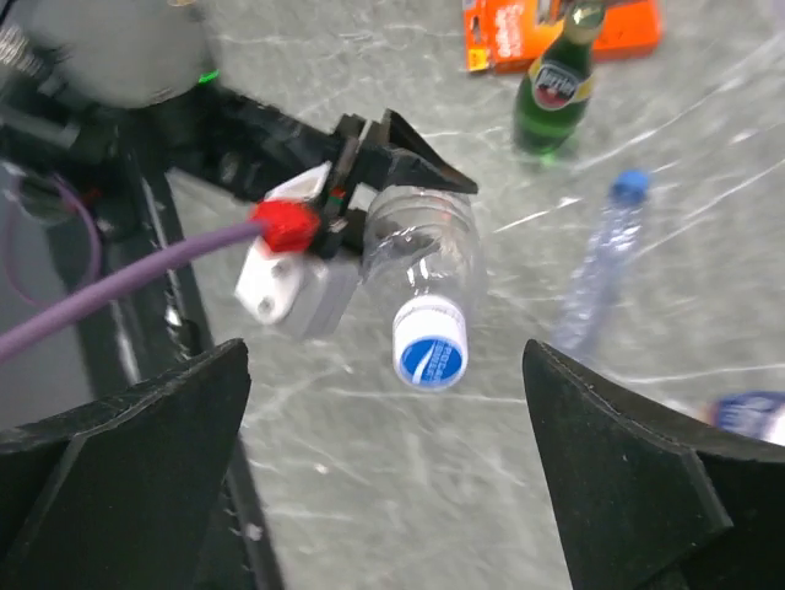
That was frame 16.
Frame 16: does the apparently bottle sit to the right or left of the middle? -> right
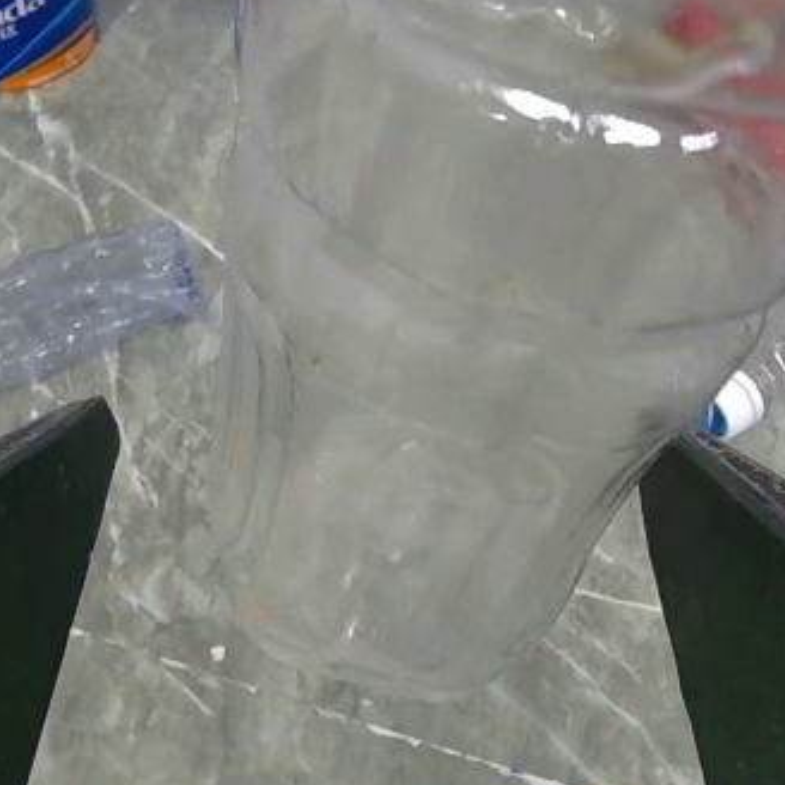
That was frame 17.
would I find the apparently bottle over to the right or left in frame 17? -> left
